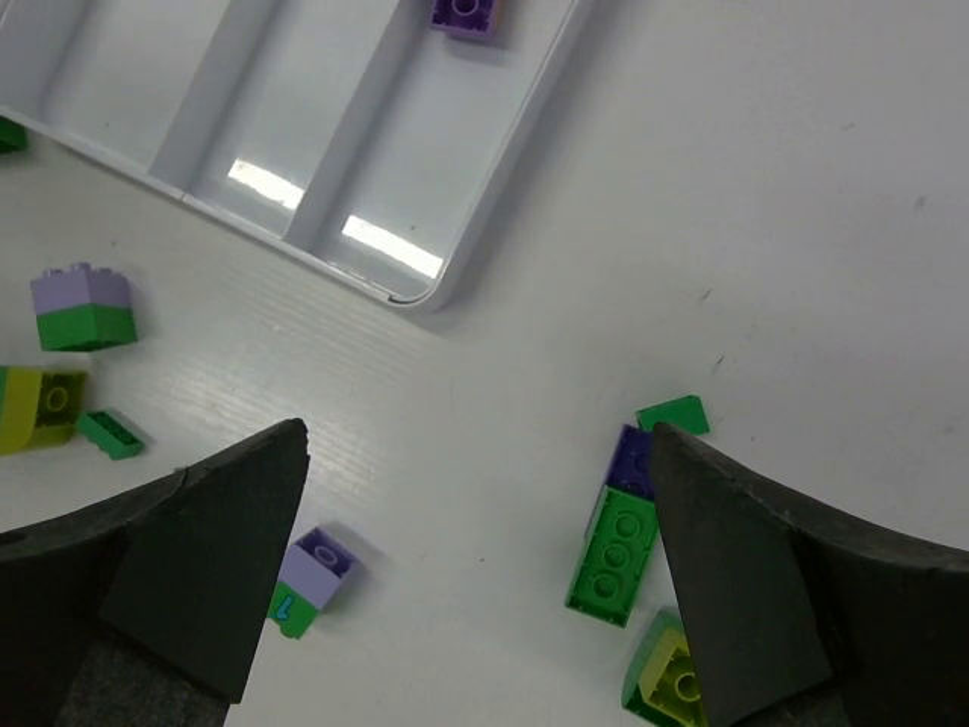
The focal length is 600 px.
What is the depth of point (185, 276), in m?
0.335
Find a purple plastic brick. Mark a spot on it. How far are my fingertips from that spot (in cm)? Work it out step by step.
Where the fingertips would meet: pixel (475, 434), depth ≈ 14.9 cm
Purple plastic brick: pixel (79, 287), depth ≈ 30.7 cm
Ahead = object depth - fingertip depth = 30.7 - 14.9 = 15.8 cm
Right of the fingertips ≈ -21.2 cm
Down from the fingertips ≈ -5.7 cm
Total distance = sqrt(ahead^2 + right^2 + down^2) = sqrt(15.8^2 + (-21.2)^2 + (-5.7)^2) = 27.0 cm
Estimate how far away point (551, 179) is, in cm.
32.0
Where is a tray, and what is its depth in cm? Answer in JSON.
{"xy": [344, 132], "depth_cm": 30.5}
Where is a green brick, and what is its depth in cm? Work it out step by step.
Location: (610, 568)
Edges: (595, 617), (634, 496)
Span in pixels = sqrt((634 - 595)^2 + (617 - 496)^2) = 127 px
Real span ≈ 6.4 cm
Depth = focal length * real span / span in pixels = 600 * 6.4 / 127 = 30.2 cm
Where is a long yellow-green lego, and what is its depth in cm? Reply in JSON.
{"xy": [41, 400], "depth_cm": 31.4}
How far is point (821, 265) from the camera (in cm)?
30.9
